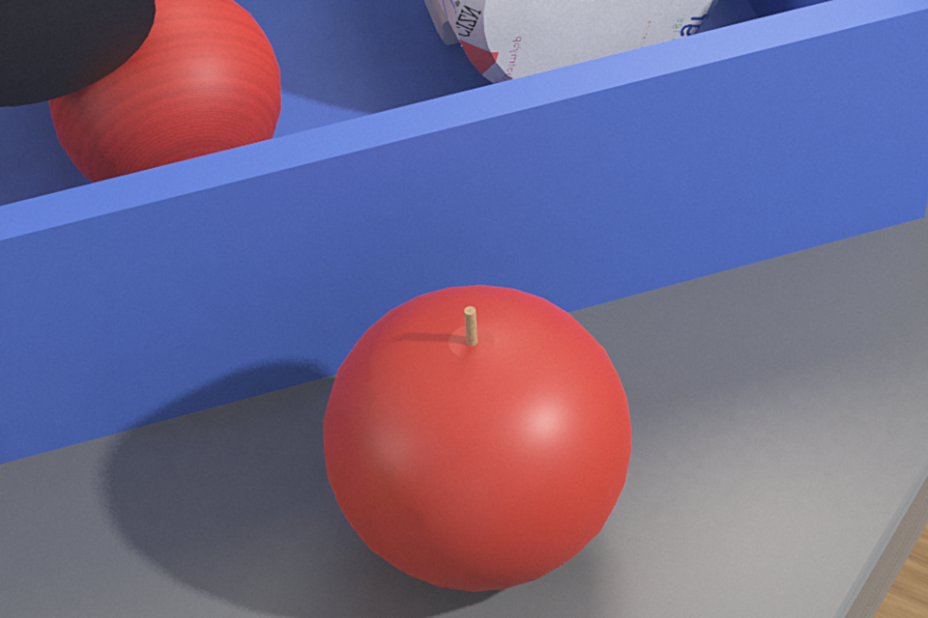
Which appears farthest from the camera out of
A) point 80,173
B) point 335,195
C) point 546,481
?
point 80,173

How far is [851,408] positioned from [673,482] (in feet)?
0.167

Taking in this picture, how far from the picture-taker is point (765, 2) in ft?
2.268

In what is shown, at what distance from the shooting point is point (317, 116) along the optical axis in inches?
26.73

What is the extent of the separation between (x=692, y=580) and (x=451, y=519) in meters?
0.072

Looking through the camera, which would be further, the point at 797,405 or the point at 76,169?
the point at 76,169

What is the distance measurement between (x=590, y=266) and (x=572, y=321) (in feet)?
0.225

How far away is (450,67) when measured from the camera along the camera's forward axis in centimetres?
69.1

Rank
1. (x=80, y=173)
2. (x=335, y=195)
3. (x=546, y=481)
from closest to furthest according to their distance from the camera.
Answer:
(x=546, y=481) < (x=335, y=195) < (x=80, y=173)

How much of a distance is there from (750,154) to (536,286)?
2.53 inches

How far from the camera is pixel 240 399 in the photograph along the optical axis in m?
0.611

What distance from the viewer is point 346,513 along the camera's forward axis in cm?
54.7

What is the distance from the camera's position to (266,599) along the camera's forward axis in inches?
22.36

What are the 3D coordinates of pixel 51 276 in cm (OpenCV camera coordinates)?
(-9.6, -0.8, 56.0)

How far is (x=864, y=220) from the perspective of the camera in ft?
2.096

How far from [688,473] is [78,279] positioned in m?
0.155

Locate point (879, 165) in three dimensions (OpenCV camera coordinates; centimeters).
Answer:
(10.8, -3.7, 62.5)

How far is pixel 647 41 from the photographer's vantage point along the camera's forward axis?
65.2cm

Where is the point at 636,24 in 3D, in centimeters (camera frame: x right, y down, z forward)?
(4.7, -7.7, 64.7)

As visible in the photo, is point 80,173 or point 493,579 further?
point 80,173

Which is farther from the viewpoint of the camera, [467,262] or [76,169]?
[76,169]

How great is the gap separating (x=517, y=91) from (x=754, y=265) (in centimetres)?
9.8

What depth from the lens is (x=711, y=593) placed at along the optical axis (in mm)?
564
